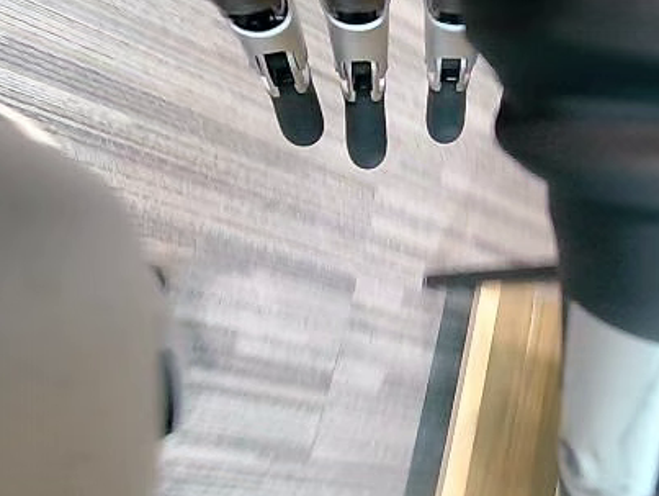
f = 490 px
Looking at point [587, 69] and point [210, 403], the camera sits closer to point [587, 69].
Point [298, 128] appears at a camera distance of 165 mm.
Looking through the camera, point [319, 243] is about 621 mm away.
